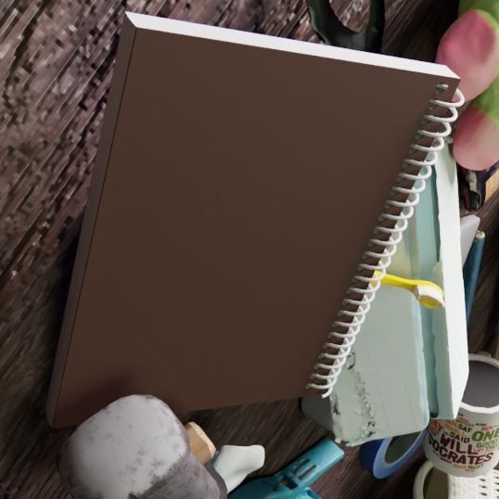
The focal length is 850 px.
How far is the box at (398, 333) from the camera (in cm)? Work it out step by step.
Edges: (455, 161), (332, 433)
True size ≈ 19.6 cm
Apparent size = √((455 − 332)² + (433 − 161)²) = 299 px
Distance = focal length × true size ÷ apparent size = 850 × 19.6 ÷ 299 = 55.7 cm
